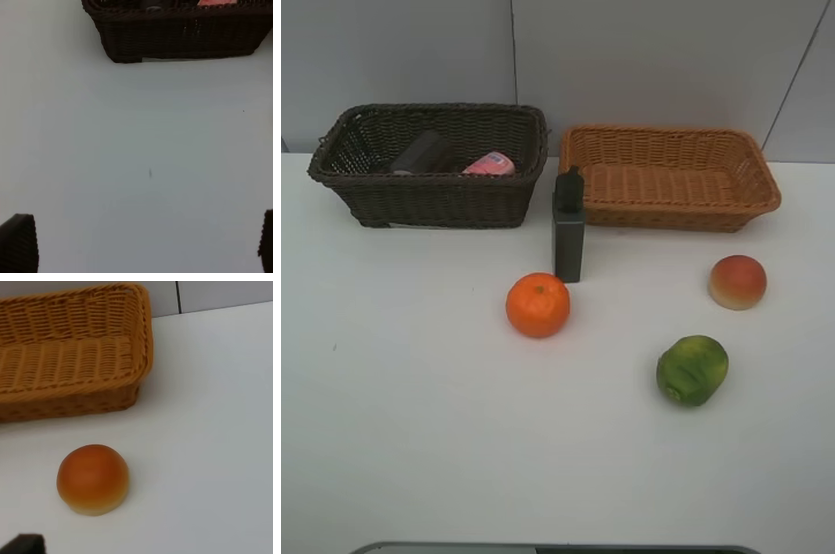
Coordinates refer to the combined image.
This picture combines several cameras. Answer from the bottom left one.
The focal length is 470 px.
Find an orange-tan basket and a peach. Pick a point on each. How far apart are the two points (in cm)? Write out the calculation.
Orange-tan basket: pixel (39, 403), depth ~ 50.9 cm
Peach: pixel (93, 479), depth ~ 42.2 cm
Difference across the image ~ 10.6 cm
Depth difference = 50.9 - 42.2 = 8.7 cm
Distance = sqrt(difference across the image**2 + depth difference**2) = sqrt(10.6**2 + 8.7**2) = 13.7 cm
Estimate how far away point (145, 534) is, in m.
0.429
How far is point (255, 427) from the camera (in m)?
0.508
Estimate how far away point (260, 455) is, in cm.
48.0
